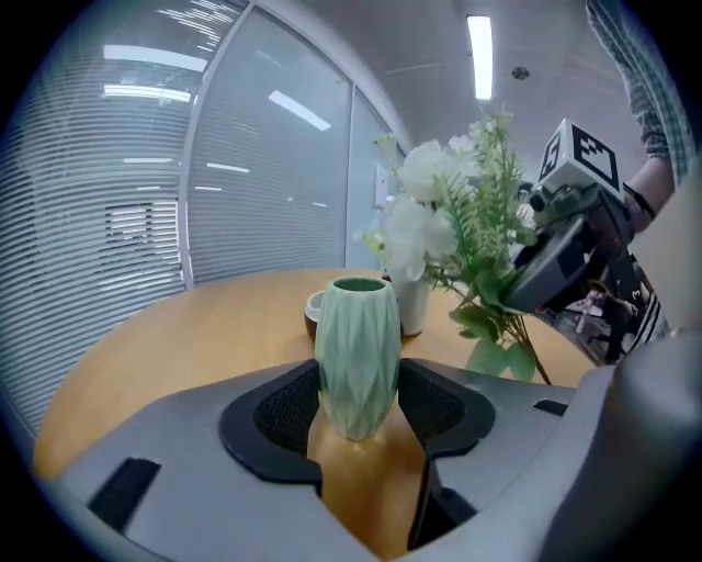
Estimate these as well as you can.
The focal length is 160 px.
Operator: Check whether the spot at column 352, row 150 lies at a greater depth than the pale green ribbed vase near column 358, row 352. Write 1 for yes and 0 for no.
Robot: 1
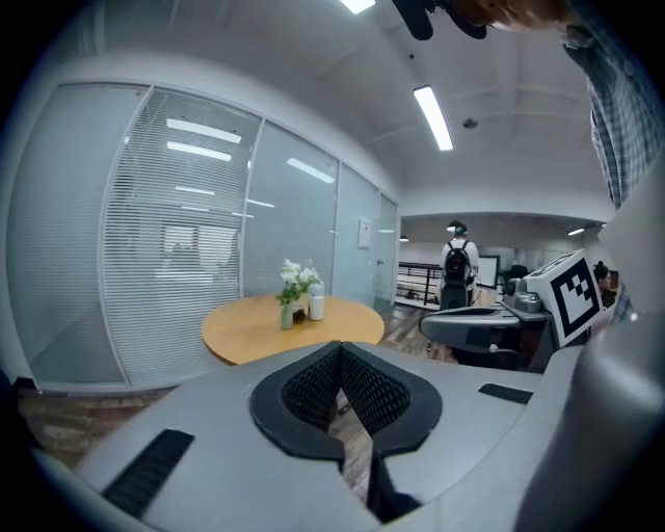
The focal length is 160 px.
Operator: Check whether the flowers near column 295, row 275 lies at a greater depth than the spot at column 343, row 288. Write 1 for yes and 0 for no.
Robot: 0
